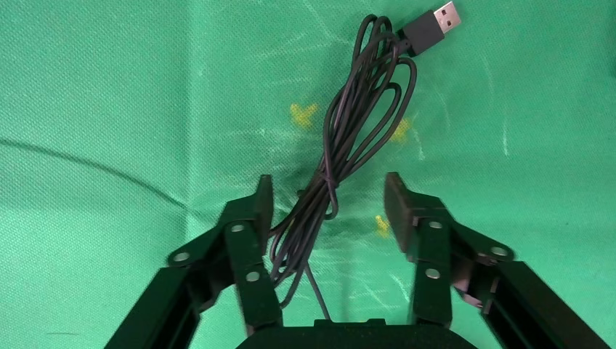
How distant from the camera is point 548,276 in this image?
236 millimetres

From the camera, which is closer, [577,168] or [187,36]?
[187,36]

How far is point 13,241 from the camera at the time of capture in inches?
6.39

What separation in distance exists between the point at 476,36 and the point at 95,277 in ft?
0.811

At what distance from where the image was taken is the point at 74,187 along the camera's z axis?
15.8 cm

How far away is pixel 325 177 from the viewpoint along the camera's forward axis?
0.515 feet

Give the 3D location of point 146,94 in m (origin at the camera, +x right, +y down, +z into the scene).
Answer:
(-0.078, -0.040, 0.149)

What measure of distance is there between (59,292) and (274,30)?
7.24 inches

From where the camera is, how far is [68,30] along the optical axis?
13.5 centimetres

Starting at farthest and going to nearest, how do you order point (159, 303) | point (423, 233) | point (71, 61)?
point (71, 61), point (423, 233), point (159, 303)

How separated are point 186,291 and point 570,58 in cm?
23.2

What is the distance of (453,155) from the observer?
0.189 m

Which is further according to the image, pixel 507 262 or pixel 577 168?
pixel 577 168

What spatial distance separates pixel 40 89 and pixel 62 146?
0.088 feet

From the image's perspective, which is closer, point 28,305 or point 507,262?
point 507,262

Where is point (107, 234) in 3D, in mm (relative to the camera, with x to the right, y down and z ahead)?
(-109, 30, 169)

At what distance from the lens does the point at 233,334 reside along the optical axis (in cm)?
20.4

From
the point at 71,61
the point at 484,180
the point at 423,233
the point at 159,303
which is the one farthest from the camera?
the point at 484,180

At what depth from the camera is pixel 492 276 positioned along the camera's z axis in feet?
0.318

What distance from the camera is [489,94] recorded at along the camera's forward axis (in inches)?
7.10

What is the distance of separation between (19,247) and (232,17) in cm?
16.1

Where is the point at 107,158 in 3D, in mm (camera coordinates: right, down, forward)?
(-101, -10, 156)

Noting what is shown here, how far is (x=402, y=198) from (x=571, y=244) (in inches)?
7.29
